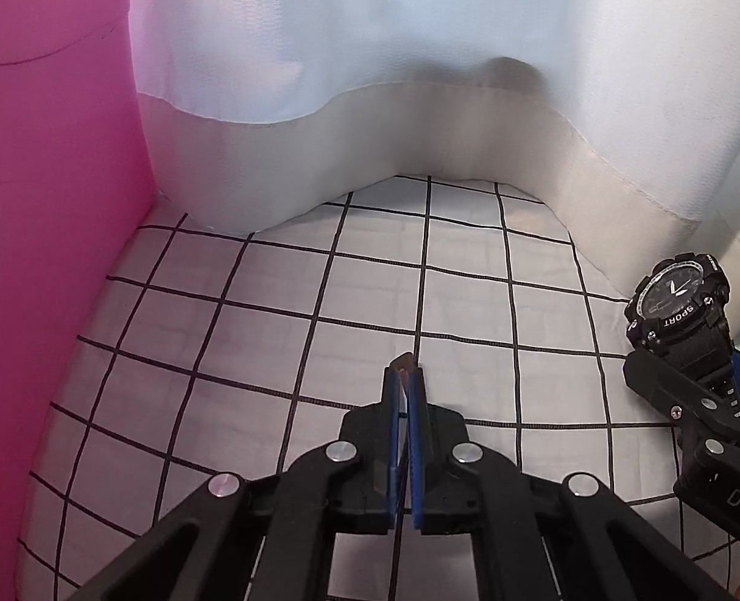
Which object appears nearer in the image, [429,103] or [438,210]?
[429,103]

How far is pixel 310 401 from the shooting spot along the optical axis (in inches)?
5.66

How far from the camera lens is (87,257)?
0.143 meters

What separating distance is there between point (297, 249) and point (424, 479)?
0.450ft

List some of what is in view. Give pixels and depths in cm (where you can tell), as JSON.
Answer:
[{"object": "soft white cloth", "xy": [463, 340], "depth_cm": 16.3}, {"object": "pink plastic bin", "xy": [19, 218]}]

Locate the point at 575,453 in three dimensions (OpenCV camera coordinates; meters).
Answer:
(0.088, 0.068, 0.135)

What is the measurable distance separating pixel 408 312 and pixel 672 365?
11.8 centimetres

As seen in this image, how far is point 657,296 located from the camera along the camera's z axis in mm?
126

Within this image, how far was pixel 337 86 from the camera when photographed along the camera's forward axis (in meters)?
0.152

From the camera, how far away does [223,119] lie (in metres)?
0.140

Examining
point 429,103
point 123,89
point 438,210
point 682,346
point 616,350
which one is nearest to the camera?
point 682,346

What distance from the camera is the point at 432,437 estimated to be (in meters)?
0.086

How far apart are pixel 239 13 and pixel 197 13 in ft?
0.074

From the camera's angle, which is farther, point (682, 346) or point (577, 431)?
point (577, 431)

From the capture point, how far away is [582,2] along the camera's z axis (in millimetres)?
116

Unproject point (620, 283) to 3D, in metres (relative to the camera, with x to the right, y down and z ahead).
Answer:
(0.145, -0.009, 0.182)

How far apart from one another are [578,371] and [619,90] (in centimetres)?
14.2

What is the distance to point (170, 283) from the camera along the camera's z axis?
16.8cm
